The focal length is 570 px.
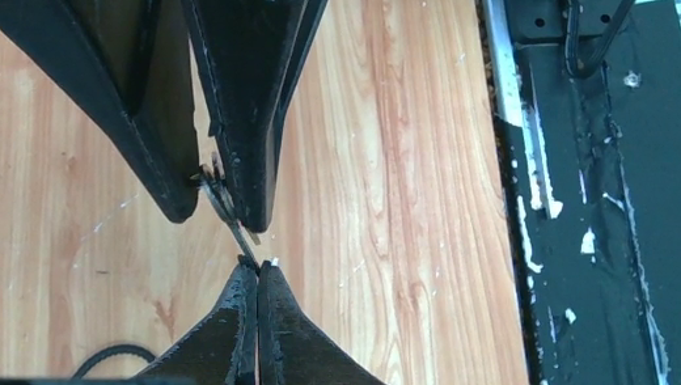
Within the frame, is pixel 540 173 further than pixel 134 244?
Yes

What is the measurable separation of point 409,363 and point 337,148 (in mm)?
132

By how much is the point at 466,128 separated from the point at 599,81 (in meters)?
0.09

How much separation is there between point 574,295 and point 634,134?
10.6cm

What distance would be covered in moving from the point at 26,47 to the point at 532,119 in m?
0.33

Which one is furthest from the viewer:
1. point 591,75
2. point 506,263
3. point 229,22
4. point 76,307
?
point 591,75

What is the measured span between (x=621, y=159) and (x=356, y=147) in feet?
0.51

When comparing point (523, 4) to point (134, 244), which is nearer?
point (134, 244)

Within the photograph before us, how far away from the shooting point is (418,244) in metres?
0.34

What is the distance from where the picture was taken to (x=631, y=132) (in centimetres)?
36.6

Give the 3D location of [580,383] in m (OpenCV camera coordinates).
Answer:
(0.132, 0.106, 0.330)

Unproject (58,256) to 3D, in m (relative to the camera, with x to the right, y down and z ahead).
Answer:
(-0.170, 0.038, 0.320)

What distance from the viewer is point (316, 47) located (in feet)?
1.20

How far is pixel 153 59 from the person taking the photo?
11.0 centimetres

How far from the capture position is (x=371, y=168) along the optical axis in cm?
34.9

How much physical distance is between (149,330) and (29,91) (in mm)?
173

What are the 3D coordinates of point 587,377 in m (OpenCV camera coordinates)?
(0.136, 0.104, 0.331)

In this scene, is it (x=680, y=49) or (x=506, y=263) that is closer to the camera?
(x=506, y=263)

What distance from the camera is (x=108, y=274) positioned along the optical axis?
32.0 centimetres

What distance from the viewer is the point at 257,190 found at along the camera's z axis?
4.80 inches

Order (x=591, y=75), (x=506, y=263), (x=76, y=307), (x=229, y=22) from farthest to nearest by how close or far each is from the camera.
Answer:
(x=591, y=75) > (x=506, y=263) > (x=76, y=307) > (x=229, y=22)

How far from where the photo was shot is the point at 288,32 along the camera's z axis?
0.08 m

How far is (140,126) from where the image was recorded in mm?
105
